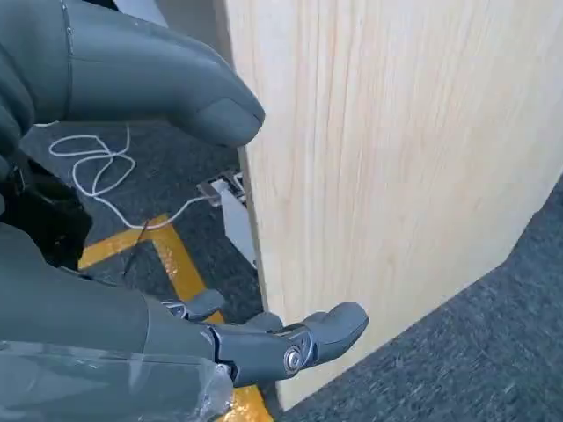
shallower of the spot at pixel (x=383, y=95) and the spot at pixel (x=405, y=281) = spot at pixel (x=383, y=95)
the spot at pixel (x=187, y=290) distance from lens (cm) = 79.2
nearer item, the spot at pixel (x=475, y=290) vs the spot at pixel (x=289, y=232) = spot at pixel (x=289, y=232)
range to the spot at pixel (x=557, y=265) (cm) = 81.9
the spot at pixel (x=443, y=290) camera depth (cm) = 71.0
